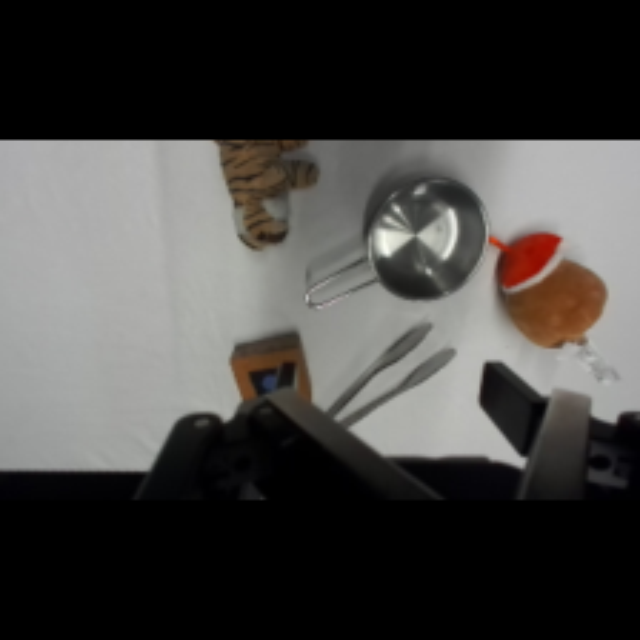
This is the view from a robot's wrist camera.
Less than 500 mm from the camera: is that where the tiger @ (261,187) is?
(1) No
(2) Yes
(2) Yes
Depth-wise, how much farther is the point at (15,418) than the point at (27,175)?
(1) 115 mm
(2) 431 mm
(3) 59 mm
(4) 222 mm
(1) 115 mm
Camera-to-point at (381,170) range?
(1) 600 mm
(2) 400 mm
(2) 400 mm
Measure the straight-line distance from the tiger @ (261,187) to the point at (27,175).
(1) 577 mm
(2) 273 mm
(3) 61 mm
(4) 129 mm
(2) 273 mm
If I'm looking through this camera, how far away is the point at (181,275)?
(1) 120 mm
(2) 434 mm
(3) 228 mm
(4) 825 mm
(2) 434 mm
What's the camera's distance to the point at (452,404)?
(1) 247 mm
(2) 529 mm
(2) 529 mm
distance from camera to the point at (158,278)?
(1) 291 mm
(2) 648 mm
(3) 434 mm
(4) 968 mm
(3) 434 mm
